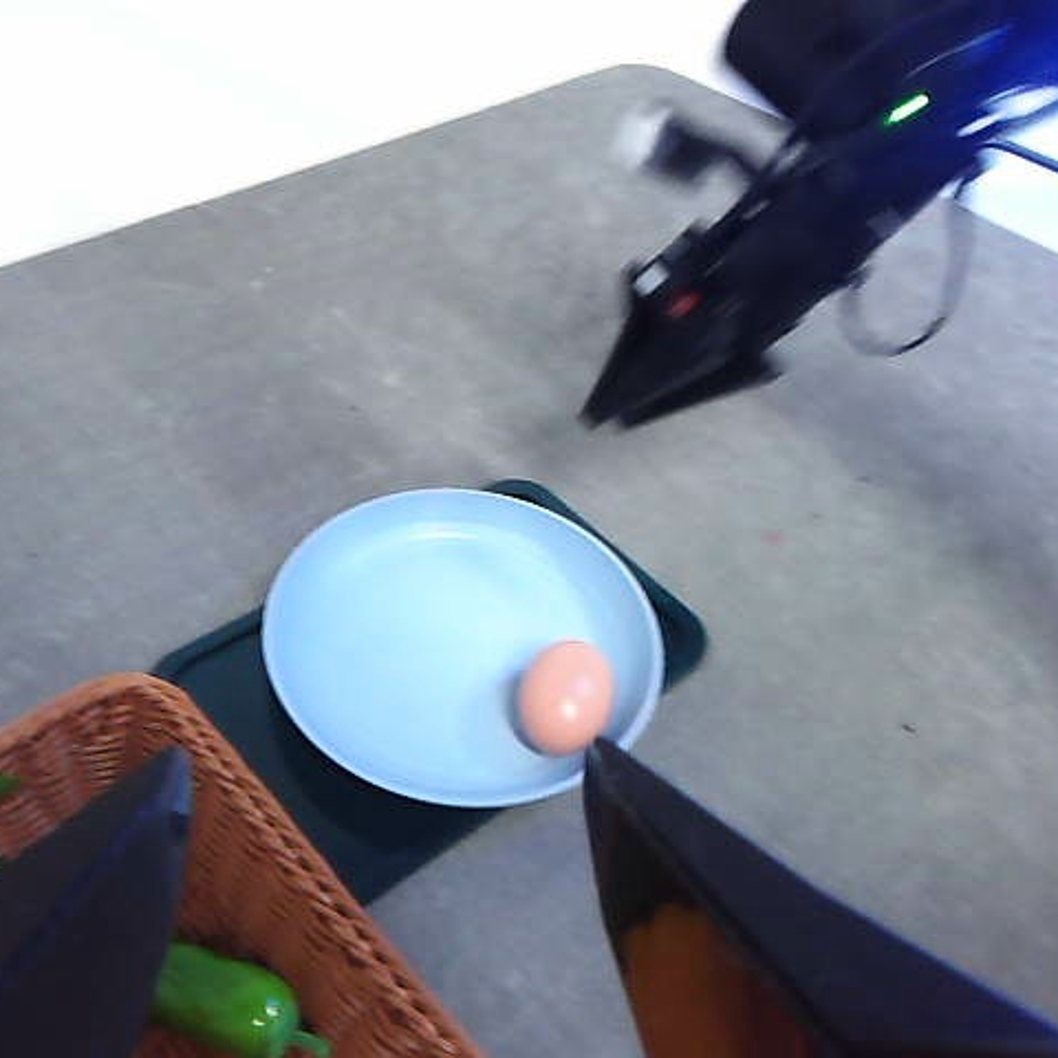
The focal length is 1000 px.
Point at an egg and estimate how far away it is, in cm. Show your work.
Location: (565, 688)
Opposite edges: (565, 642), (565, 754)
Apparent size = 754 − 642 = 112 px
Real size ≈ 5.7 cm
Depth = focal length × real size / apparent size = 1000 × 5.7 / 112 = 50.9 cm
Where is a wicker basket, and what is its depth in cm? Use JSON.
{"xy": [263, 898], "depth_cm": 40.5}
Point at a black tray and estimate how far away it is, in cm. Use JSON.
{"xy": [375, 836], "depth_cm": 46.5}
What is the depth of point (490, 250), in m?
0.836
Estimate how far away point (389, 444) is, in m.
0.663
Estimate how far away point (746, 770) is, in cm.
50.5
